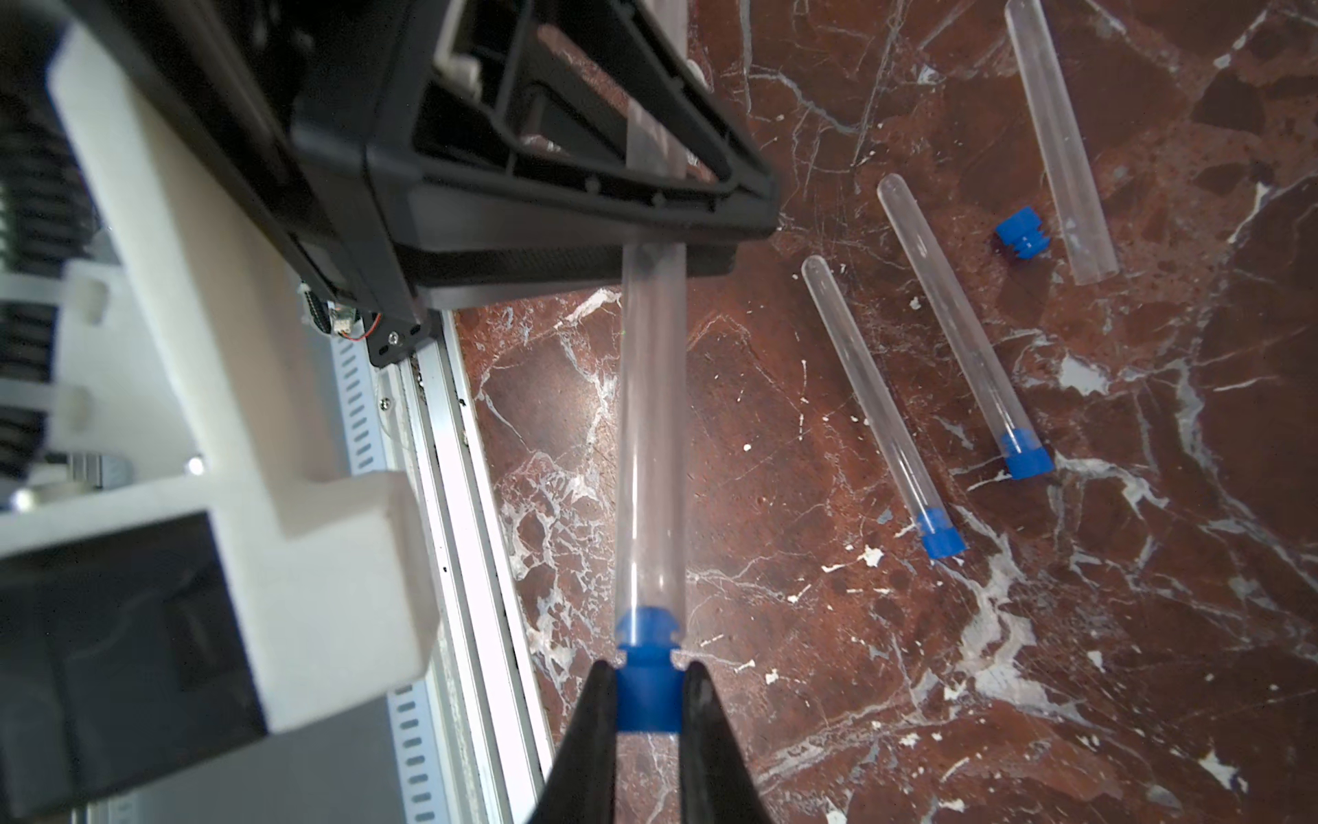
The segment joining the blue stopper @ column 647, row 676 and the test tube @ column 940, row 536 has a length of 0.193 metres.
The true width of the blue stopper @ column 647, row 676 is 0.012 metres.
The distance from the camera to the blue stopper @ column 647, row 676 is 0.091 metres.
